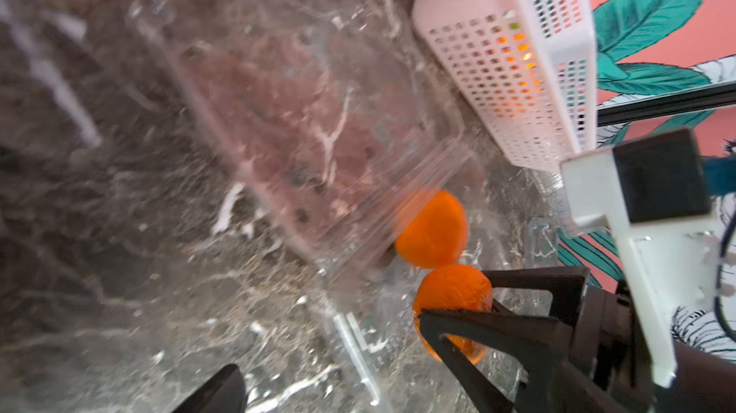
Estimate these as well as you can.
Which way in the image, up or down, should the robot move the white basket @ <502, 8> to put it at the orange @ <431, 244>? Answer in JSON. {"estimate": "down"}
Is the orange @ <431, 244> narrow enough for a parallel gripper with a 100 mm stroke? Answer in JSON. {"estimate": true}
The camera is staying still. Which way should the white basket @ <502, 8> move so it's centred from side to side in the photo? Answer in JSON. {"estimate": "left"}
